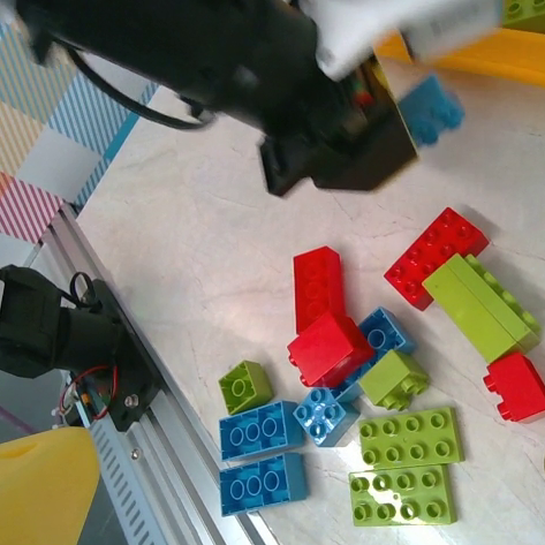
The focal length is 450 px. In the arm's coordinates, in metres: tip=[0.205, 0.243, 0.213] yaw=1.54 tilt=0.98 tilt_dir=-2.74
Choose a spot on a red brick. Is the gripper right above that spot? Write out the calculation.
Red brick: pixel (436, 257)
Going straight down, the gripper lands at: (513, 458)
Gap right in the picture ≈ -0.024 m
Gap up in the picture ≈ 0.122 m
Picture right, in the arm's axes = (cos(yaw), sin(yaw)) = (cos(1.54), sin(1.54)) = (0.031, 1.000)
Picture up, in the arm's axes = (-sin(yaw), cos(yaw)) = (-1.000, 0.031)
Move = gap right × picture right + gap up × picture up = -0.024 × (0.031, 1.000) + 0.122 × (-1.000, 0.031) = (-0.123, -0.020) m
Goal = tip + move = (0.205, 0.243) + (-0.123, -0.020) = (0.082, 0.223) m
Length of the move = √((-0.123)² + (-0.020)²) = 0.125 m
Lined up (within 0.02 m)? 0.125 ≥ 0.02, so no
